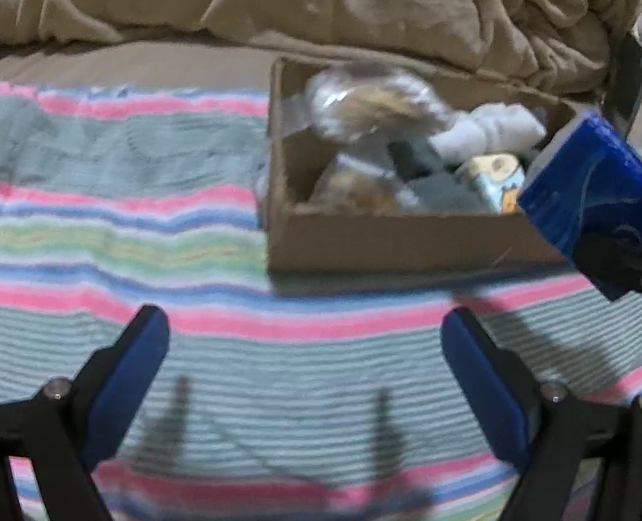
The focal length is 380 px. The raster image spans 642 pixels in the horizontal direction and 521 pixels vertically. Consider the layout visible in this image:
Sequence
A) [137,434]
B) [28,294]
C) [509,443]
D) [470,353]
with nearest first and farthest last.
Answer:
1. [509,443]
2. [470,353]
3. [137,434]
4. [28,294]

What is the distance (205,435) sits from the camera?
0.521 feet

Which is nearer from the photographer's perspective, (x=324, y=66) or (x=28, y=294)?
(x=28, y=294)

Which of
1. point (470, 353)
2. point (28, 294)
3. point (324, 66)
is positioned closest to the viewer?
point (470, 353)

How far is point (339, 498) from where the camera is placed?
16.1 cm

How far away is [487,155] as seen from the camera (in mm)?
237

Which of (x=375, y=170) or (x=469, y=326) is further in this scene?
(x=375, y=170)

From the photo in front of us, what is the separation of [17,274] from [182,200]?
122 millimetres

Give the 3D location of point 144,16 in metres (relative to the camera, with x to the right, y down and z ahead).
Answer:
(-0.201, -0.272, 0.328)

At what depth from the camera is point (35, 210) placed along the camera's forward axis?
0.667ft

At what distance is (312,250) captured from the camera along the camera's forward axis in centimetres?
18.9

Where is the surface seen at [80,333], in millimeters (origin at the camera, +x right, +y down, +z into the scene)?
(-126, 43, 169)

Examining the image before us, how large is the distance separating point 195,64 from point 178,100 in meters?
0.13

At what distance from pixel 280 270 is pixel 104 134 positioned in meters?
0.18

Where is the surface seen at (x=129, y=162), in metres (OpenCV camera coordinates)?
(-0.139, -0.069, 0.242)

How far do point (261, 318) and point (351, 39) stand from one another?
34.7cm

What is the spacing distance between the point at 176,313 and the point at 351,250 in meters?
0.10

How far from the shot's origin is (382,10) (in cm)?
35.2

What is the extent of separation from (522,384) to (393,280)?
147mm

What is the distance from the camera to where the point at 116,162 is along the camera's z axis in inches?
9.46

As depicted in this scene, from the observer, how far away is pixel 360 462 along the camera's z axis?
6.66 inches

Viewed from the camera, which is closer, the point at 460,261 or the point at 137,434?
the point at 137,434

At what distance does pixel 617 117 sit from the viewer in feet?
1.46
